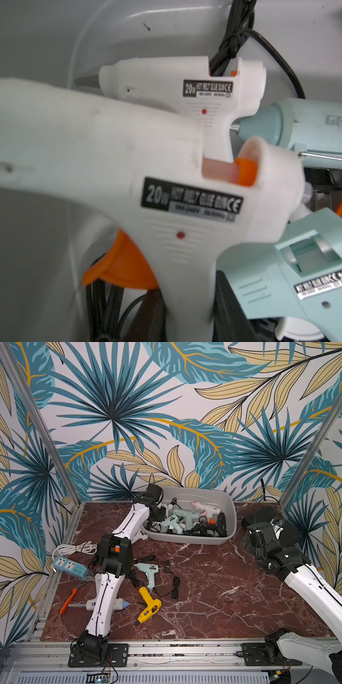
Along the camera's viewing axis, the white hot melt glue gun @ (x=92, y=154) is 2.1 inches out.
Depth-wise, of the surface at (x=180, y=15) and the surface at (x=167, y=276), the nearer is the surface at (x=167, y=276).
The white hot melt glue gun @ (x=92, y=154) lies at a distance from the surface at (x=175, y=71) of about 3.2 inches.
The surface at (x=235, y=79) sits 4.1 inches from the camera.
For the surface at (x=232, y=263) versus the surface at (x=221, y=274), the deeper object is the surface at (x=232, y=263).
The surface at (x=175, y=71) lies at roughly 4.4 inches from the camera.
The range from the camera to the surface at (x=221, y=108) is 4.2 inches.
